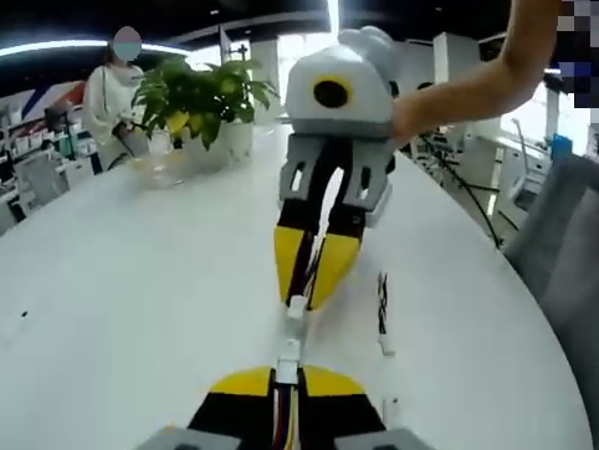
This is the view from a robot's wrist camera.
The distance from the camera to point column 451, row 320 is 0.187 metres.
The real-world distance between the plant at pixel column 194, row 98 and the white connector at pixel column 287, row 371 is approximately 0.603 metres.
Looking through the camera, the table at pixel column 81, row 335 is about 0.167 metres away.
